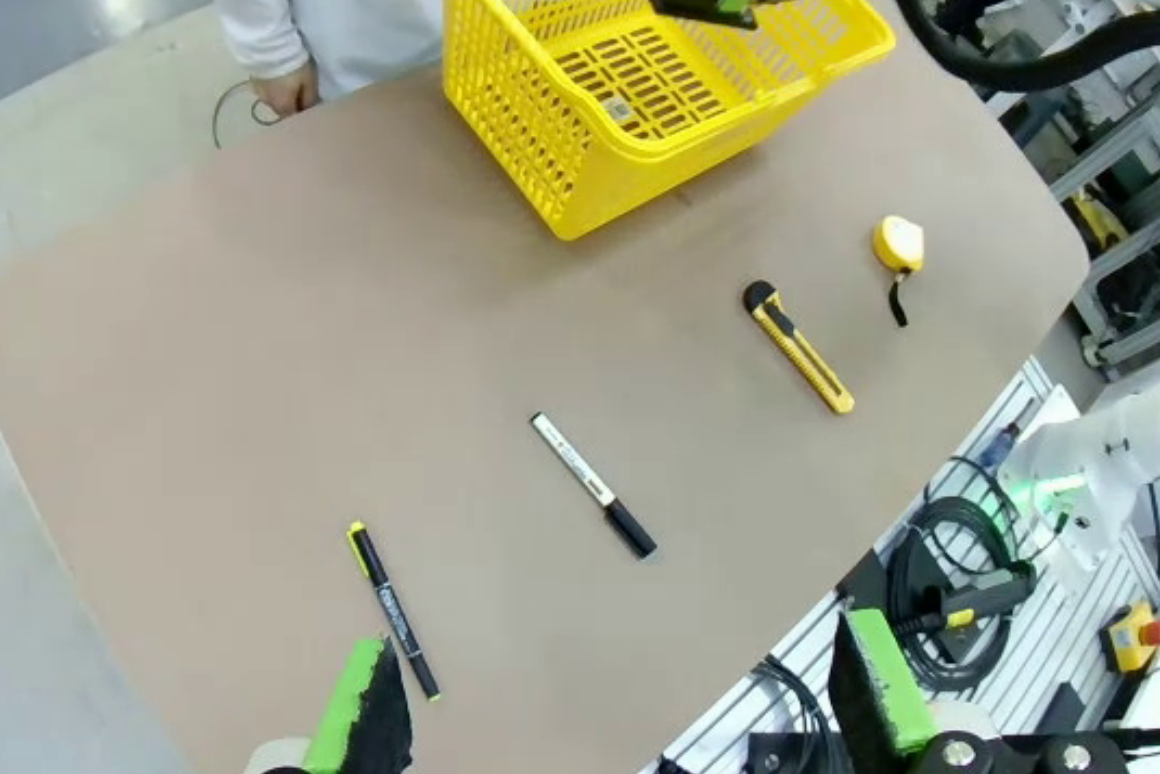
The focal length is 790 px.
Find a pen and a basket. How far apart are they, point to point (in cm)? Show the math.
Pen: at (616, 512), depth ≈ 58.8 cm
Basket: at (588, 55), depth ≈ 73.2 cm
Offset across the image ≈ 42.9 cm
Depth offset = 73.2 - 58.8 = 14.4 cm
Straight-line distance = sqrt(offset across the image^2 + depth offset^2) = sqrt(42.9^2 + 14.4^2) = 45.3 cm
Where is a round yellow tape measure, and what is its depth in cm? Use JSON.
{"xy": [896, 239], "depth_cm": 75.6}
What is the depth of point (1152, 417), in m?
0.752
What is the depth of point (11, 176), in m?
1.373
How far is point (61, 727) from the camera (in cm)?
109.8
